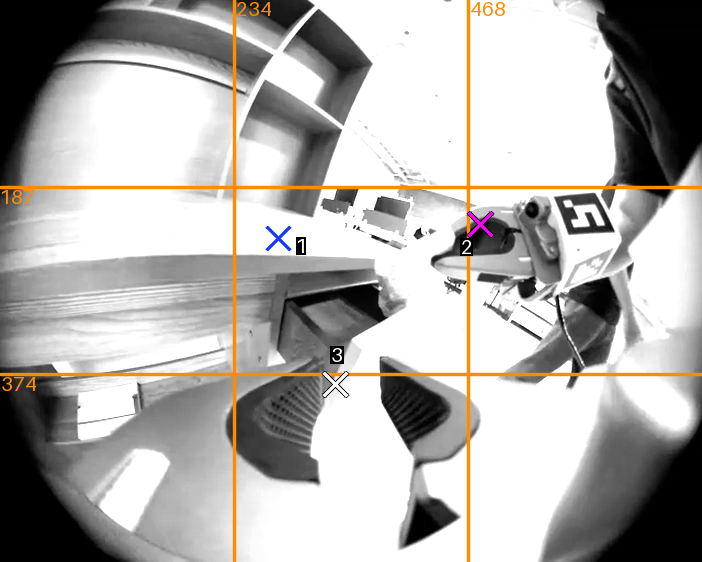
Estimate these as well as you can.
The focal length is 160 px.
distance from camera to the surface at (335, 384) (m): 0.135
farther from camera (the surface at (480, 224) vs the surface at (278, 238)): surface at (480, 224)
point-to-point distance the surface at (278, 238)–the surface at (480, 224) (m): 0.211
